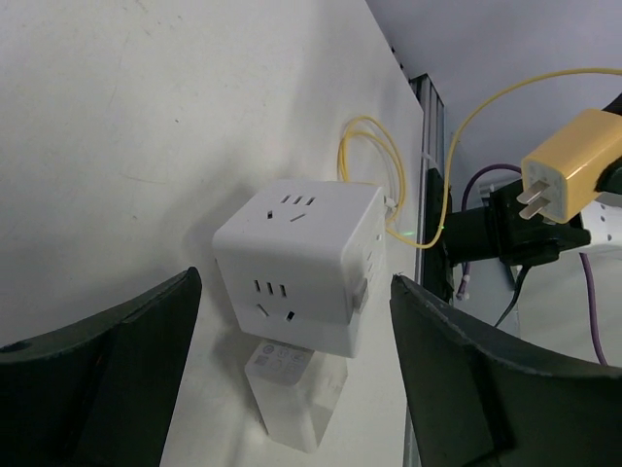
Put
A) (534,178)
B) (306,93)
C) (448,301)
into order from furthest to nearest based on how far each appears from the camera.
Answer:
1. (448,301)
2. (306,93)
3. (534,178)

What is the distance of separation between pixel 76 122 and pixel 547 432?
0.180 metres

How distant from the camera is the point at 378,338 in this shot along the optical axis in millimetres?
321

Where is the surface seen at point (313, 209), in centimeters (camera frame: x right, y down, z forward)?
(0.2, -1.1, 16.6)

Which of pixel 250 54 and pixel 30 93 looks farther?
pixel 250 54

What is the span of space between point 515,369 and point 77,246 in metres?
0.150

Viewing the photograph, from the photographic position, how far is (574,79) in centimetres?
56.3

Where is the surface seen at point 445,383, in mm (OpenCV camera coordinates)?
(32, 35, 90)

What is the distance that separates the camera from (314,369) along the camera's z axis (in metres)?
0.180

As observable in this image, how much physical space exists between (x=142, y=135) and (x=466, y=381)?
167 mm

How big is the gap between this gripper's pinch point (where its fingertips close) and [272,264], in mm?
11

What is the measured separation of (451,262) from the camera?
0.465 m

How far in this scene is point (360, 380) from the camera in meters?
0.285

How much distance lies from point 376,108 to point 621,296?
1203mm

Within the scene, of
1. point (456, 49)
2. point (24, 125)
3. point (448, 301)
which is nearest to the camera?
point (24, 125)

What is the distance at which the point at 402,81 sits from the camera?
51.2 cm

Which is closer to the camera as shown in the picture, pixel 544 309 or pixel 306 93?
pixel 306 93

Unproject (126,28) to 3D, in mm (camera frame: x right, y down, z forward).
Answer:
(-88, -100, 182)

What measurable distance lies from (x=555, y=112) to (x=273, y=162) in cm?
57.9

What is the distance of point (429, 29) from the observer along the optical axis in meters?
0.544

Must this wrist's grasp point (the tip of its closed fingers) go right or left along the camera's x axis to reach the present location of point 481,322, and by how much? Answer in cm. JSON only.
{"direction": "right", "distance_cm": 5.0}

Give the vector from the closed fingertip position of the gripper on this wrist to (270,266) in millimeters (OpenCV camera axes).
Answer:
(-10, -6, 4)

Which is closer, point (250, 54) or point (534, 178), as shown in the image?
point (534, 178)

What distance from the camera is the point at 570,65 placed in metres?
0.547

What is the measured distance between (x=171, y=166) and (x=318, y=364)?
0.120m

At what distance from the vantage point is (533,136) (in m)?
0.664

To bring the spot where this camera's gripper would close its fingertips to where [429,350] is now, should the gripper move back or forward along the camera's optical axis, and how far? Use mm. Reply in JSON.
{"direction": "back", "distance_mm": 47}
